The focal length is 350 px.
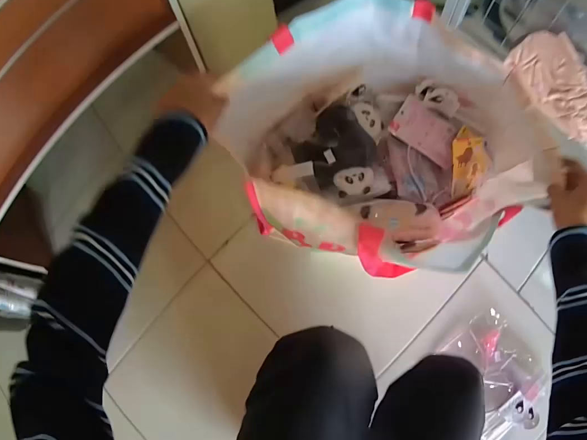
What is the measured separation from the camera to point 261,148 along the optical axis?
1.848 ft

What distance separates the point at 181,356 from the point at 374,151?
1.728 feet

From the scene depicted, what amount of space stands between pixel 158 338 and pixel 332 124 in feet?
1.72

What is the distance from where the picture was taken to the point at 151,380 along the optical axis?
0.60 meters

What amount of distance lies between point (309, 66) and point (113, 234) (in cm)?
33.4

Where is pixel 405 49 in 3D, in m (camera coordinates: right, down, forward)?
(0.157, -0.263, 0.457)

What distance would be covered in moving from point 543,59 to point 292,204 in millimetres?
403

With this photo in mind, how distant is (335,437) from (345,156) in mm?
407

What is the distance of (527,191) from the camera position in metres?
0.36

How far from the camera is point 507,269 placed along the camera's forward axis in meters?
0.61

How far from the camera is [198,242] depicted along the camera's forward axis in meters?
0.67

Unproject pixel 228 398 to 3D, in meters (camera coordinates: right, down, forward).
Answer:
(-0.134, 0.328, 0.576)

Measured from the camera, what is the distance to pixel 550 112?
0.39 metres

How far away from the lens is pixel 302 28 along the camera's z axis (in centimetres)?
38.0

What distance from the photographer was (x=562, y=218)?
0.28 m

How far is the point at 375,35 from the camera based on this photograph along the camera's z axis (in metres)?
0.44

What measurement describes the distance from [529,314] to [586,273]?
1.310 ft

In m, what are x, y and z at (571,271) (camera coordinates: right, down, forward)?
(0.286, 0.049, 0.269)
